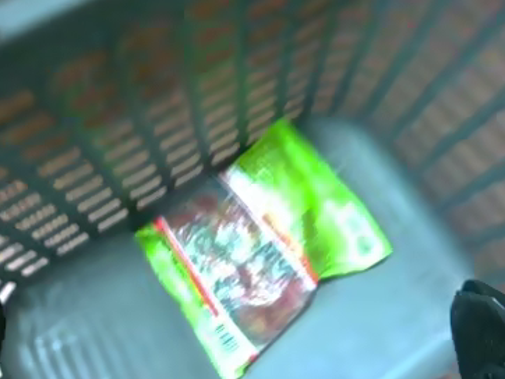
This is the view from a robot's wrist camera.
tell me up or down in the wrist image to point at the barcode at (226,339)
Answer: Down.
What is the depth gap between the gripper fingertips and the barcode at (226,339), along the approach direction only? Roughly is fine.
Answer: 166 millimetres.
